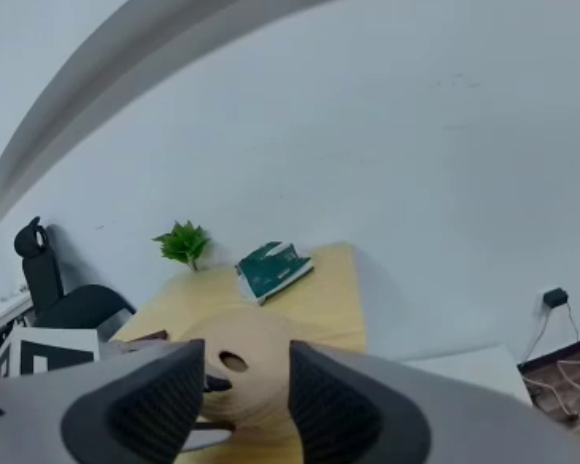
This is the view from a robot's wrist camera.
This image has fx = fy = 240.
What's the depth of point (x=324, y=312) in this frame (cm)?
42.6 cm.

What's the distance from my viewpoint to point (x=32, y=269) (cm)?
81.2 cm.

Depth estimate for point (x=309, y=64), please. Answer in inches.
19.8 in.

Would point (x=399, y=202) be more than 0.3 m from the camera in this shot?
Yes.

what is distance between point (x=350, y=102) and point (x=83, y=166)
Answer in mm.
975 mm.

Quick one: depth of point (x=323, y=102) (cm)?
53.4 cm.

